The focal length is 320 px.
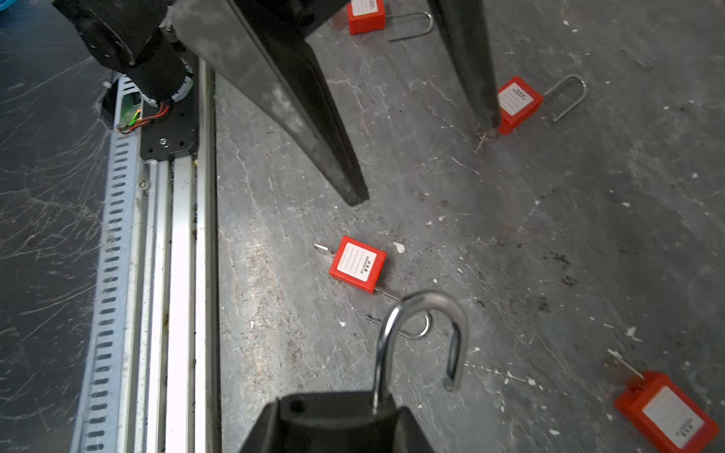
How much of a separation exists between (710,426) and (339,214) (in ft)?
1.07

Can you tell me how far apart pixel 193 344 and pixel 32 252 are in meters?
0.23

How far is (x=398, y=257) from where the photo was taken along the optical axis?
327 mm

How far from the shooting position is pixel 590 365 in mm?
288

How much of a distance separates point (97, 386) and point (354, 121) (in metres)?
0.37

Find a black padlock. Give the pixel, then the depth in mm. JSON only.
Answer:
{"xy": [334, 446], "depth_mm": 81}

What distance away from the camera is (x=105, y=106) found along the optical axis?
0.41 metres

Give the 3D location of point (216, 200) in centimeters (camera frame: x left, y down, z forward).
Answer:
(17.5, -2.9, 37.4)

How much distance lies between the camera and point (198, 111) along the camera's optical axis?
400 mm

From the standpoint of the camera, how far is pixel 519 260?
0.32 m

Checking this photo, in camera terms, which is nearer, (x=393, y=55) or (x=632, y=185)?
(x=632, y=185)

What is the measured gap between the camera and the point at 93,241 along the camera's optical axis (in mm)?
349

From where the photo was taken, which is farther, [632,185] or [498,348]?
[632,185]

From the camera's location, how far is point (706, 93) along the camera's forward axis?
1.192 feet

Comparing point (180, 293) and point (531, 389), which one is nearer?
point (531, 389)

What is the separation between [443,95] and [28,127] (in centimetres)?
54.8

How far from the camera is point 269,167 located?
0.37 meters

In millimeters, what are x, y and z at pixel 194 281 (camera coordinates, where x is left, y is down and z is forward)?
(182, 56, 336)
